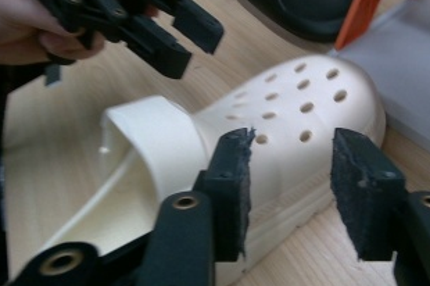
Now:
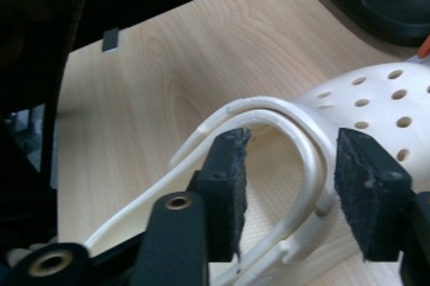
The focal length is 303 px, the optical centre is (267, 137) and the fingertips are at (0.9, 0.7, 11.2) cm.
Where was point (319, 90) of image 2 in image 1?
[237, 91]
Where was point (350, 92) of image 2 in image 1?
[262, 88]
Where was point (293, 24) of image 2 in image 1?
[226, 35]
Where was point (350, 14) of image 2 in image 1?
[274, 20]
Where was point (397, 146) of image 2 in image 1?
[301, 129]
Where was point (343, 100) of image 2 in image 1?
[256, 96]
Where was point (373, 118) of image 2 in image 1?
[281, 108]
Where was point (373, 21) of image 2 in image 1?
[294, 23]
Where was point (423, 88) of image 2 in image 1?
[323, 75]
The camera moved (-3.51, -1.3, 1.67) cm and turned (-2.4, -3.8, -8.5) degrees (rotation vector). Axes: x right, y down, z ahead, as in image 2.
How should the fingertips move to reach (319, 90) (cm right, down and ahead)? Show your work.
Match in image 1: (237, 91)
Lens distortion: small
With the camera's turn undone = (237, 91) rotated by (2.4, 3.8, 8.5) degrees = (265, 76)
Parallax in x = 265 - 319 = -54 px
Pixels from centre = 265 - 267 = -2 px
Depth = (focal length * move right - pixels from centre * move ahead) / parallax = (303 * (-3.51) - (-2) * 1.67) / (-54) = (-1063.53 - (-3.34)) / (-54) = -1060.19 / (-54) = 19.6 cm
Right of the camera = (x - centre x) * depth / focal length = (319 - 267) * 19.6 / 303 = 3.4 cm
Down from the camera = (y - centre y) * depth / focal length = (90 - 137) * 19.6 / 303 = -3.0 cm
From the fingertips = (right, down, depth) - fingertips = (3.4, -3.0, 19.6) - (0.9, 0.7, 11.2) = (2.5, -3.7, 8.4) cm
Between the fingers? no
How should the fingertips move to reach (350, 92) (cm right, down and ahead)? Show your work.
Match in image 1: (262, 88)
Lens distortion: small
With the camera's turn undone = (262, 88) rotated by (2.4, 3.8, 8.5) degrees = (290, 76)
Parallax in x = 290 - 350 = -60 px
Pixels from centre = 290 - 267 = 23 px
Depth = (focal length * move right - pixels from centre * move ahead) / parallax = (303 * (-3.51) - 23 * 1.67) / (-60) = (-1063.53 - 38.41) / (-60) = -1101.94 / (-60) = 18.4 cm
Right of the camera = (x - centre x) * depth / focal length = (350 - 267) * 18.4 / 303 = 5.0 cm
Down from the camera = (y - centre y) * depth / focal length = (92 - 137) * 18.4 / 303 = -2.7 cm
From the fingertips = (right, down, depth) - fingertips = (5.0, -2.7, 18.4) - (0.9, 0.7, 11.2) = (4.1, -3.4, 7.2) cm
Between the fingers? no
